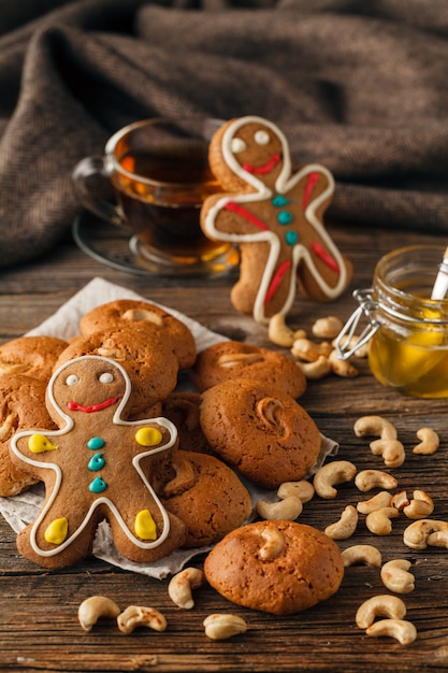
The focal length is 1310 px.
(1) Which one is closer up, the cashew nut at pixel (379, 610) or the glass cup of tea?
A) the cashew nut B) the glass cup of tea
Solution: A
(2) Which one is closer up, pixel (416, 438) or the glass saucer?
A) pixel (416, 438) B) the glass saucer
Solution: A
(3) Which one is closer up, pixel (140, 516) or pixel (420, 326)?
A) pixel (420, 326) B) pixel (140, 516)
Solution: B
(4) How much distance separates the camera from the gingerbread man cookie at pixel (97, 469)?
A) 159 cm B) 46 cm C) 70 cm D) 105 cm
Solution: C
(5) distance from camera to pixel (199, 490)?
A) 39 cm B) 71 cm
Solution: B
